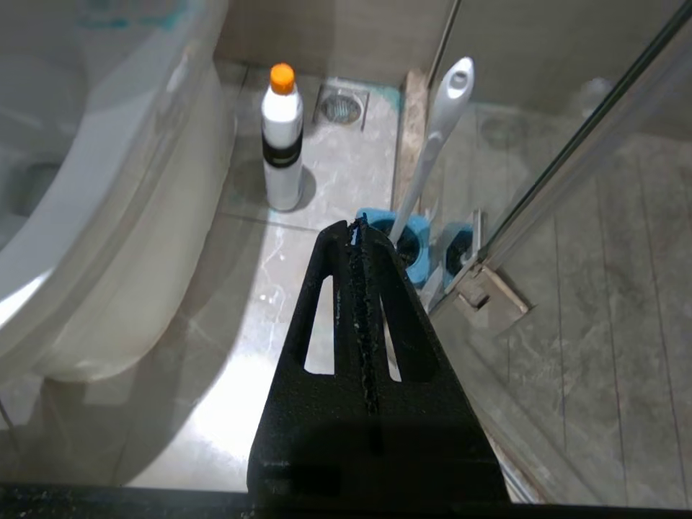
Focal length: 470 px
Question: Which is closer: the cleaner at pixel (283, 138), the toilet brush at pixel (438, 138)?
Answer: The toilet brush

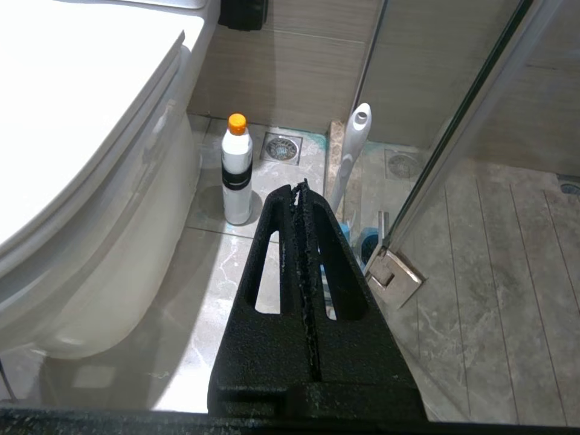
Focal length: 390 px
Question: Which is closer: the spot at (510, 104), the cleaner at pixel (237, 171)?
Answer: The spot at (510, 104)

